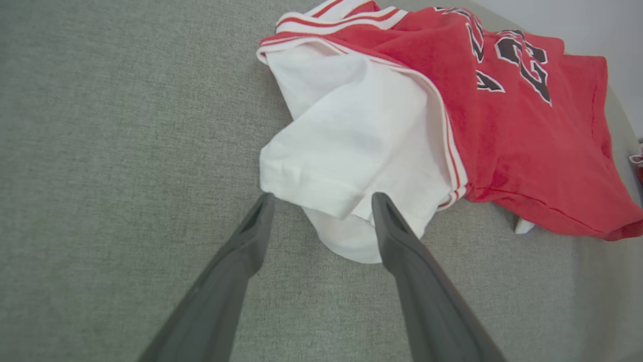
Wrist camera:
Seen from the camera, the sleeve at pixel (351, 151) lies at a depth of 10.8 cm.
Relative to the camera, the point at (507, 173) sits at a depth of 17.5 cm.
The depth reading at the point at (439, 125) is 13.8 cm.
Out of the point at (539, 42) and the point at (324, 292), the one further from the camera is the point at (539, 42).
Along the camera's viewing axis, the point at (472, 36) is 17.8 cm out.
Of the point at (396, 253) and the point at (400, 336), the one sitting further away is the point at (400, 336).
